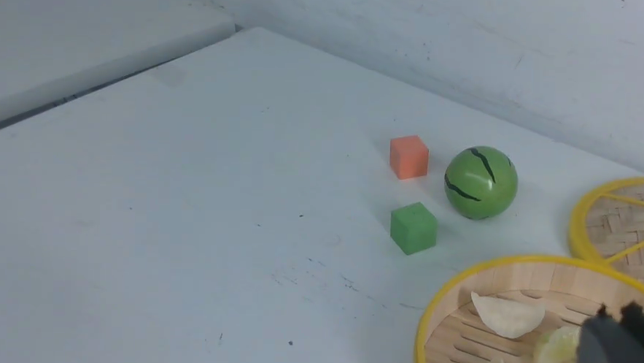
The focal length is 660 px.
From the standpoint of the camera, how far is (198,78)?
1021 millimetres

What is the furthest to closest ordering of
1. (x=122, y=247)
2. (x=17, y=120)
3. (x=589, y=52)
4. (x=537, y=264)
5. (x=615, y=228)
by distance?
(x=17, y=120) → (x=589, y=52) → (x=122, y=247) → (x=615, y=228) → (x=537, y=264)

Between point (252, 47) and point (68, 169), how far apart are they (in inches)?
15.60

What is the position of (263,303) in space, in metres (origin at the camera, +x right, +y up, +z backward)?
(-0.055, -0.114, -0.620)

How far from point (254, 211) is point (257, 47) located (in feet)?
1.466

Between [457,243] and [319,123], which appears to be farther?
[319,123]

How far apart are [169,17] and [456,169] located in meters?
0.733

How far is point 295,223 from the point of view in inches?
28.25

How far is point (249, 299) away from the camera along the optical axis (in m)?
0.624

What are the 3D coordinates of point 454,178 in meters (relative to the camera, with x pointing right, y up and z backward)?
(0.136, 0.003, -0.676)

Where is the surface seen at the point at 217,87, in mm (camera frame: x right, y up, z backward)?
(-153, 139, -994)

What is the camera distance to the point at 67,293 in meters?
0.644

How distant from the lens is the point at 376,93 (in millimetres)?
959

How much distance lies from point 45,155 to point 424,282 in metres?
0.515

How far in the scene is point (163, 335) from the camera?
59.4 cm

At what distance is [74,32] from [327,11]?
1.474 feet

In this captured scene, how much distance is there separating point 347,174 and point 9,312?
37.9 centimetres

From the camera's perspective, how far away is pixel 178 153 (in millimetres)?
848

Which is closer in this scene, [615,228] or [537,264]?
[537,264]

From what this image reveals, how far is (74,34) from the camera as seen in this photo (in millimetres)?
1166

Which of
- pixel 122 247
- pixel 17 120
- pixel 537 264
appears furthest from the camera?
pixel 17 120

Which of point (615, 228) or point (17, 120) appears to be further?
point (17, 120)

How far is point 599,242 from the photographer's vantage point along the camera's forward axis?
0.633 meters
